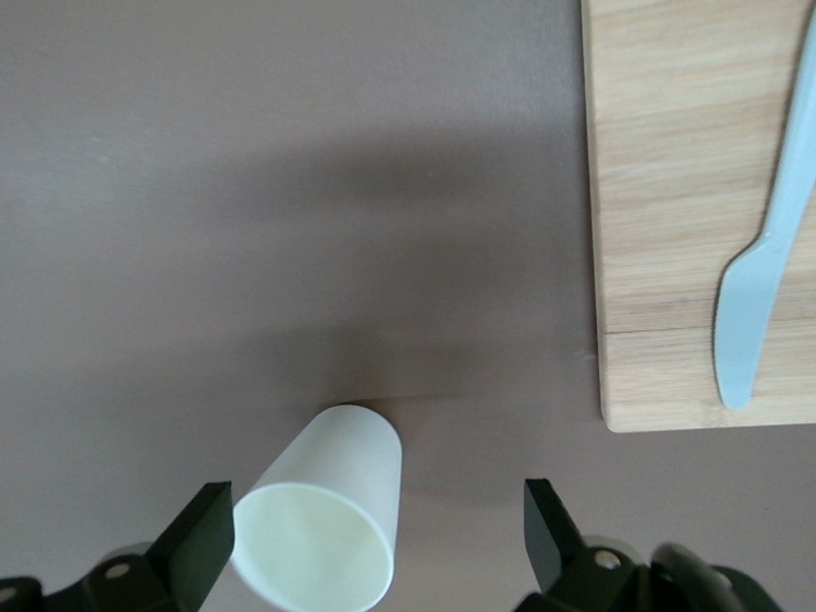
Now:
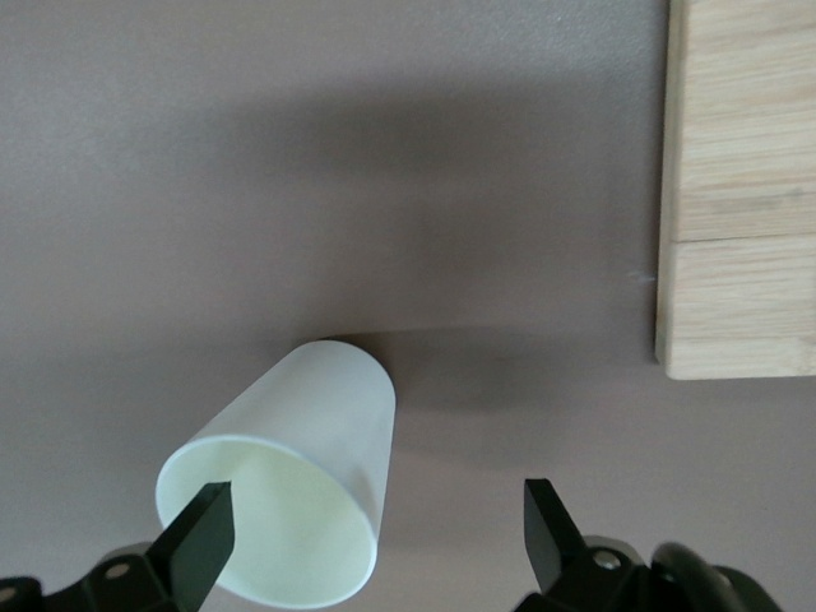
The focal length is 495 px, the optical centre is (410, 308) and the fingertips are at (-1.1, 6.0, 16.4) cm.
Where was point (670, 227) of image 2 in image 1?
[601, 322]
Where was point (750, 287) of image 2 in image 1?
[661, 364]
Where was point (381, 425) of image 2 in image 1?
[394, 472]
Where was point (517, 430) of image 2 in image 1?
[499, 473]
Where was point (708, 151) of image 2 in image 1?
[621, 272]
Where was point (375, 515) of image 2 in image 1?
[393, 539]
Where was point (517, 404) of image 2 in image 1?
[498, 453]
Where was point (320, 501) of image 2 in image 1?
[345, 533]
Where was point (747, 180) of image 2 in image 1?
[650, 291]
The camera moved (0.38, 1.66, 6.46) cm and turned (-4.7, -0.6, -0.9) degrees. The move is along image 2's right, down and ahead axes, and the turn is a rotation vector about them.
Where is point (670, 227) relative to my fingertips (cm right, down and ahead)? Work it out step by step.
In image 1: (601, 322)
Lens distortion: small
With the camera's turn undone = (601, 322) rotated by (4.7, 0.6, 0.9) degrees = (607, 284)
Shift in x = 607 − 670 = -63 px
Pixels from centre = 607 − 410 = 197 px
Depth = (focal length × move right − pixels from centre × move ahead) / shift = (495 × 0.38 − 197 × 6.46) / (-63) = (188.1 − 1272.62) / (-63) = -1084.52 / (-63) = 17.2 cm
Right of the camera = (x − centre x) × depth / focal length = (670 − 410) × 17.2 / 495 = 9.0 cm
Down from the camera = (y − centre y) × depth / focal length = (227 − 308) × 17.2 / 495 = -2.8 cm
Offset = (right, down, depth) − fingertips = (9.0, -2.8, 17.2) − (-1.1, 6.0, 16.4) = (10.1, -8.8, 0.8) cm
Would the fingertips close on that exact spot? no
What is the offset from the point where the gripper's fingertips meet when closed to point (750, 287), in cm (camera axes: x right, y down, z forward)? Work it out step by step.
In image 1: (661, 364)
Lens distortion: small
With the camera's turn undone = (661, 364) rotated by (4.7, 0.6, 0.9) degrees = (665, 327)
Shift in x = 665 − 750 = -85 px
Pixels from centre = 665 − 410 = 255 px
Depth = (focal length × move right − pixels from centre × move ahead) / shift = (495 × 0.38 − 255 × 6.46) / (-85) = (188.1 − 1647.3) / (-85) = -1459.2 / (-85) = 17.2 cm
Right of the camera = (x − centre x) × depth / focal length = (750 − 410) × 17.2 / 495 = 11.8 cm
Down from the camera = (y − centre y) × depth / focal length = (287 − 308) × 17.2 / 495 = -0.7 cm
Offset = (right, down, depth) − fingertips = (11.8, -0.7, 17.2) − (-1.1, 6.0, 16.4) = (12.9, -6.7, 0.8) cm
Would the fingertips close on that exact spot? no
